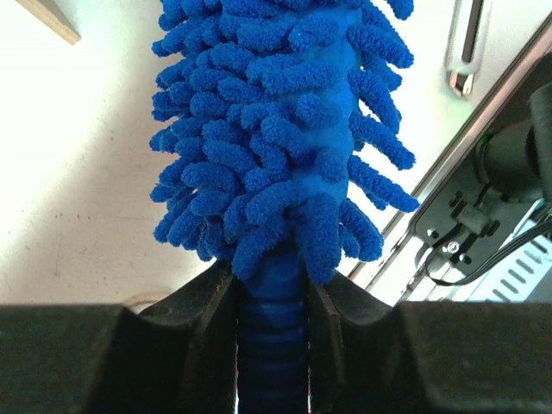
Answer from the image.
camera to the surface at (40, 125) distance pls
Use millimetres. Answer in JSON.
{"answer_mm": 303}
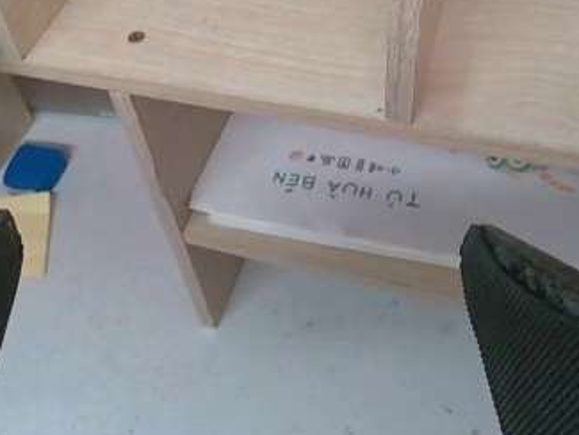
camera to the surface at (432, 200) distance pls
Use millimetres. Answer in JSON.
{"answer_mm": 390}
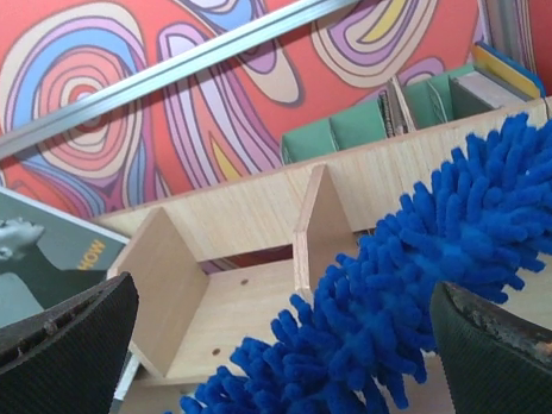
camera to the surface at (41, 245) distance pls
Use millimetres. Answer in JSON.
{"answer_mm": 480}
